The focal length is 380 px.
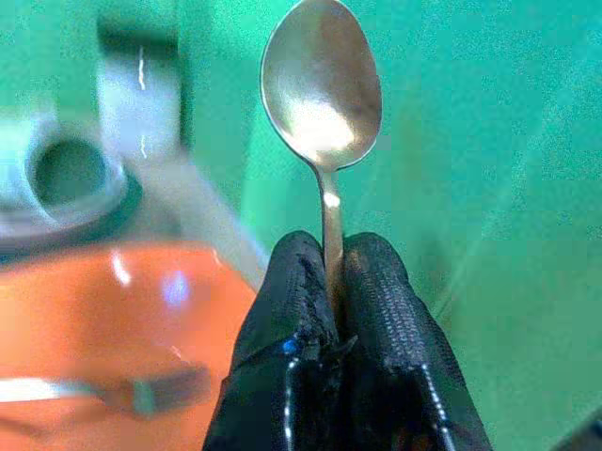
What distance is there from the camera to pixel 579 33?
0.13 metres

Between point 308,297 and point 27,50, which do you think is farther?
point 27,50

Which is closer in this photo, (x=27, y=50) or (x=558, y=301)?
(x=558, y=301)

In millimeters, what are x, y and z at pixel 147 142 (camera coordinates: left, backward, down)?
(195, -482, -102)

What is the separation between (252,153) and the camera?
347 mm

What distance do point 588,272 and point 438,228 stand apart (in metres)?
0.06

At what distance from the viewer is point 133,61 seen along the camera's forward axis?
0.43 metres

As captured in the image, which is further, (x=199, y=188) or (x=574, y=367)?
(x=199, y=188)

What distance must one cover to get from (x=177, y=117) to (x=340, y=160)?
428mm

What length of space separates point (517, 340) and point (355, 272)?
12.2 centimetres

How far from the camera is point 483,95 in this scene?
161mm

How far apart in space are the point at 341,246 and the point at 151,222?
1.104 feet

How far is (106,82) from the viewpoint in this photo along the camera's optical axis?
0.44 m

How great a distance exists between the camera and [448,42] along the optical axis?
0.17m

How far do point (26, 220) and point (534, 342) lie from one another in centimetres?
31.4

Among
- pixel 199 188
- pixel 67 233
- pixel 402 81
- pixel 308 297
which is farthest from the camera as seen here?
pixel 199 188

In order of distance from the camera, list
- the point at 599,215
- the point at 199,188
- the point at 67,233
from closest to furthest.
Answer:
1. the point at 599,215
2. the point at 67,233
3. the point at 199,188

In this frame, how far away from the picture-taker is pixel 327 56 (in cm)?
11.7

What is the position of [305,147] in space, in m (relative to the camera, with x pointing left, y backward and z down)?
(-0.001, -0.118, -0.023)

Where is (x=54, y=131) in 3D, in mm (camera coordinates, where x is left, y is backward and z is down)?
(193, -296, -72)

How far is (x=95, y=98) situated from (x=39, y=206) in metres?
0.30

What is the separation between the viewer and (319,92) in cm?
11.8

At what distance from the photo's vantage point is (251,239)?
38.2cm
